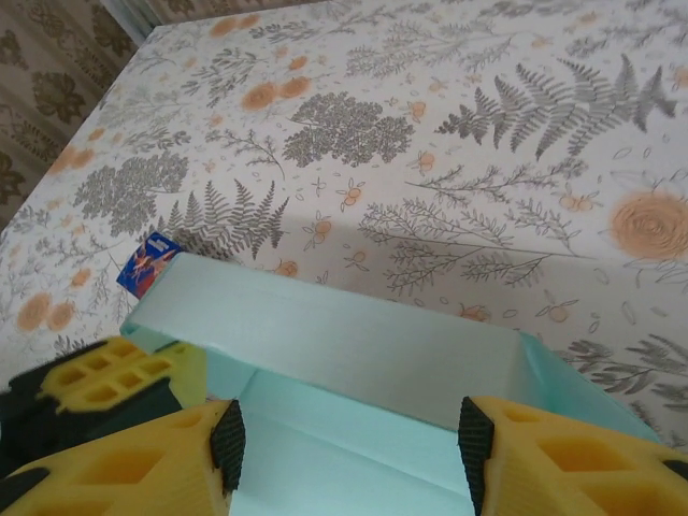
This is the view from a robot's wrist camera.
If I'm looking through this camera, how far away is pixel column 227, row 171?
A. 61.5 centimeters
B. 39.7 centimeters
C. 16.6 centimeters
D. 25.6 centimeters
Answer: B
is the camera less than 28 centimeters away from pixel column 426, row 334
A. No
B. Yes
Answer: B
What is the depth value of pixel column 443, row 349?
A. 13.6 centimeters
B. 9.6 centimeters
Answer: A
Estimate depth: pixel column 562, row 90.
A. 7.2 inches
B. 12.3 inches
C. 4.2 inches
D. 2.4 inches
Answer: B
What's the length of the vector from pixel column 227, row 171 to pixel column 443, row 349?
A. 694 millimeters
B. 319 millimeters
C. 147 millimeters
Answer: B
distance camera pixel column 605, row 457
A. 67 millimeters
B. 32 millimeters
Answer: A
